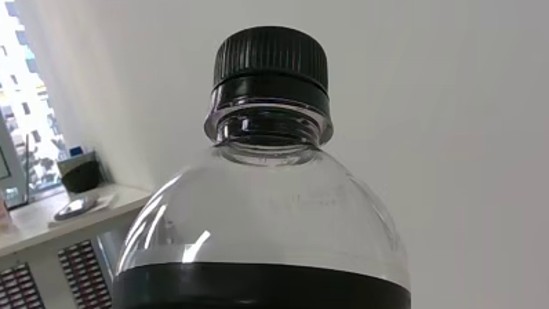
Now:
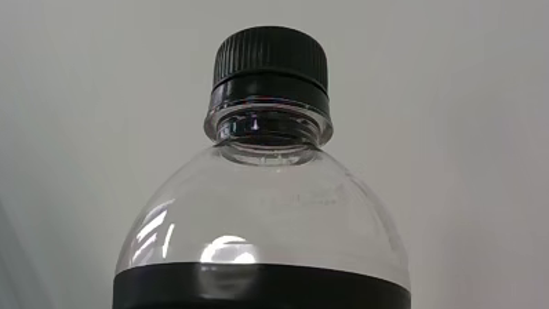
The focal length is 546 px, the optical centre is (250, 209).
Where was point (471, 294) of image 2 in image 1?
out of view
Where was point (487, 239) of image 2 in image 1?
out of view
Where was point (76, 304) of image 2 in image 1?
out of view
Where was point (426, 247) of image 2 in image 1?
out of view
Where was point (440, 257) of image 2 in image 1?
out of view
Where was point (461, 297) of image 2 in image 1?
out of view
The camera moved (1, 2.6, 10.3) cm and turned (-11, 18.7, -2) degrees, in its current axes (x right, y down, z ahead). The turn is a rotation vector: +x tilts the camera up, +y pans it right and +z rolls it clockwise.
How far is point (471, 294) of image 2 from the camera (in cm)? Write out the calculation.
In image 1: out of view, so can't triangulate
Depth by eye ≈ 29.1 cm
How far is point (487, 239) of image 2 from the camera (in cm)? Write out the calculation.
In image 1: out of view, so can't triangulate
Depth by eye ≈ 26.9 cm
